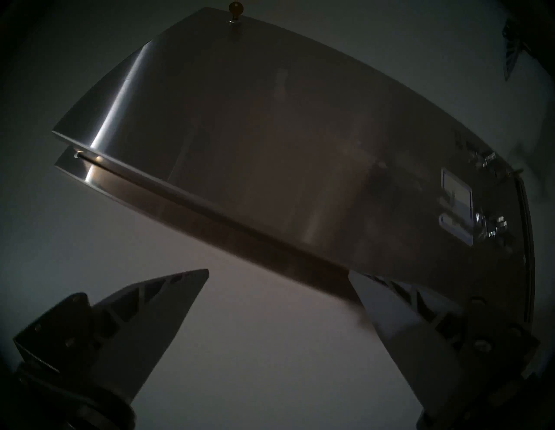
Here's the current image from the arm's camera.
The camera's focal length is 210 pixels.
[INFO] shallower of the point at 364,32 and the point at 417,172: the point at 417,172
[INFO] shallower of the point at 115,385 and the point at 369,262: the point at 115,385
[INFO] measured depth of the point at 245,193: 17.1cm
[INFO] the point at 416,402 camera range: 18.2cm
